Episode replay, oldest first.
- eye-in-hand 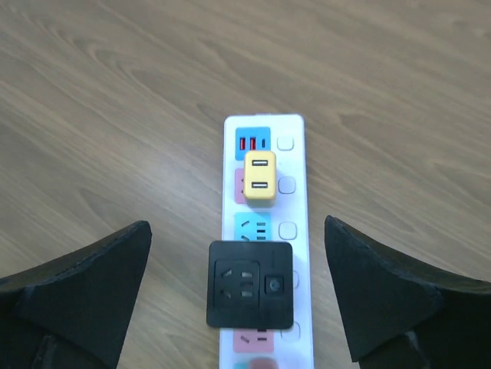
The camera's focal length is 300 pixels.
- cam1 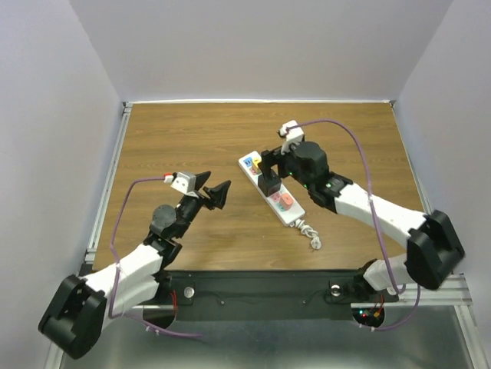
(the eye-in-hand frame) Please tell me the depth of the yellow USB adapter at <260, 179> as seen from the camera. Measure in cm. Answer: ~23.8 centimetres
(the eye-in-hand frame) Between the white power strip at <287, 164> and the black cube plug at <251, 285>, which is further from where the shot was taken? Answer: the white power strip
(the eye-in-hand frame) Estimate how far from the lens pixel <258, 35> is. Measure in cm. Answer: ~35.5 centimetres
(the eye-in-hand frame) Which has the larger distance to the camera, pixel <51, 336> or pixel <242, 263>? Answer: pixel <242, 263>
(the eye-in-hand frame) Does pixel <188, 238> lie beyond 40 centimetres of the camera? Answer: no
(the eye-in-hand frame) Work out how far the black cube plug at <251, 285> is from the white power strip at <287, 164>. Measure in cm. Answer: ~12.3 centimetres
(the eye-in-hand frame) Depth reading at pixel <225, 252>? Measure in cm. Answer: ~21.2 centimetres
